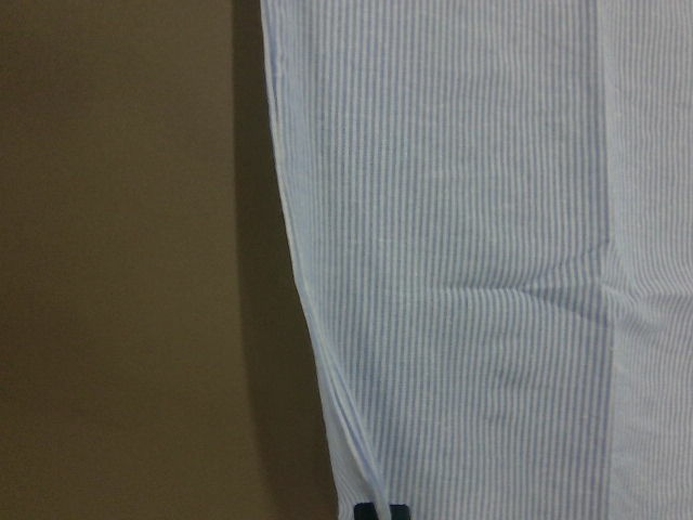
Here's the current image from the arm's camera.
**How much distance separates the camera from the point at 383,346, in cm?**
Roughly 17.5 cm from the viewpoint.

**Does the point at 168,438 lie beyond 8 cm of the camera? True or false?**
True.

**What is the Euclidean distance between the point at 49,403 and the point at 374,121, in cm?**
Best guess: 13.8 cm.

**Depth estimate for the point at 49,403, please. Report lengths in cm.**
15.3 cm, roughly.

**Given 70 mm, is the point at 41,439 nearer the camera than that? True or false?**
False.

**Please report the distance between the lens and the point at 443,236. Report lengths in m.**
The point at 443,236 sits about 0.179 m away.

